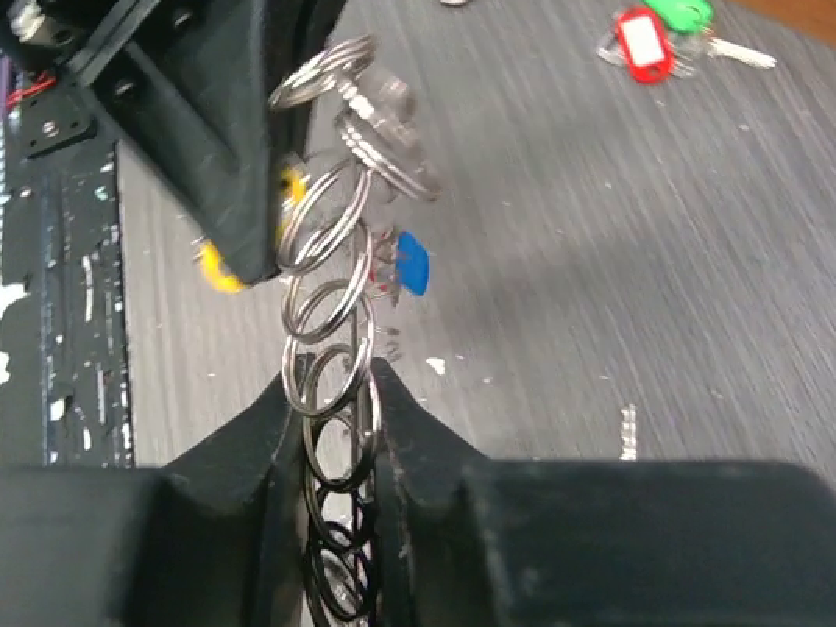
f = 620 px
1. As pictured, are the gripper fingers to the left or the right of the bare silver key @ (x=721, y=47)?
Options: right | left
left
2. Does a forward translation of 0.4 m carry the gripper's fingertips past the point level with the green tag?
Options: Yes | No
Yes
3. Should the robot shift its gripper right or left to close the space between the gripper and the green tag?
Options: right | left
right
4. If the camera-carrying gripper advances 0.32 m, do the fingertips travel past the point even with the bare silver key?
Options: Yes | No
Yes
